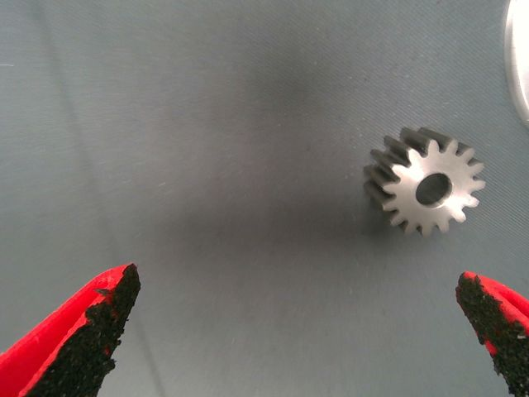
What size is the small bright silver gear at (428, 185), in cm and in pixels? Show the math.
Real size ~ 4.5 cm
Opposite edges: (376, 164), (477, 205)
Apparent size = sqrt((477 - 376)**2 + (205 - 164)**2) = 109 px
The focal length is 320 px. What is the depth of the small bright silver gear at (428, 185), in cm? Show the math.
Depth = focal length * real size / apparent size = 320 * 4.5 / 109 = 13.2 cm
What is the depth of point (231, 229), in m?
0.163
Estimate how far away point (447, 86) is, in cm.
14.2
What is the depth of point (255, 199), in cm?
15.7
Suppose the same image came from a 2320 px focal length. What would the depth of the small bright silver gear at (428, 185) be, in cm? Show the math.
Depth = focal length * real size / apparent size = 2320 * 4.5 / 109 = 95.8 cm
